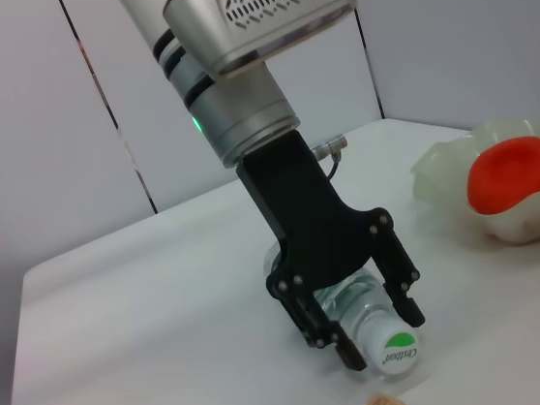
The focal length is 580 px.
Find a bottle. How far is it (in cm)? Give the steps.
Pixel: (358, 302)
Edges: (351, 339), (393, 309)
Size in the image = sqrt((393 - 351)**2 + (339 - 309)**2) = 52 px
True size ~ 3.3 cm
Distance from the camera = focal length * true size / size in the image = 580 * 3.3 / 52 = 36.8 cm
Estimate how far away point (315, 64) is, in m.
0.947
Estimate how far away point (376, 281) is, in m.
0.399
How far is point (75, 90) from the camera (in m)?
0.818
